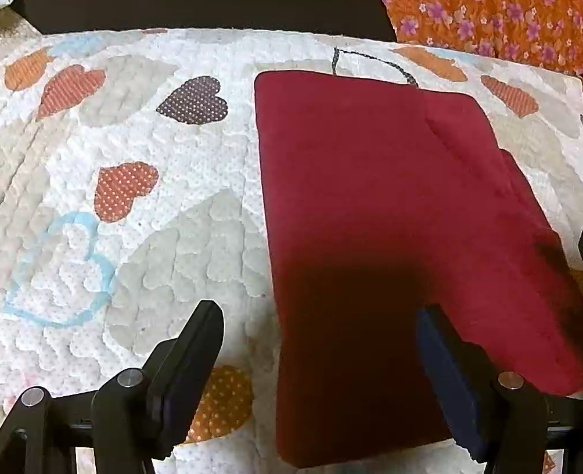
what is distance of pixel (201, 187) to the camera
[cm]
26.2 cm.
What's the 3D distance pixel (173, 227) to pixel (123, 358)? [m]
0.096 m.
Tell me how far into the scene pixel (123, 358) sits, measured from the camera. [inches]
7.2 in.
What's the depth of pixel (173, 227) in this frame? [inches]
9.5 in.
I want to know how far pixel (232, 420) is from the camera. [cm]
16.6 cm.
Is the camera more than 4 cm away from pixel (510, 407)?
Yep.
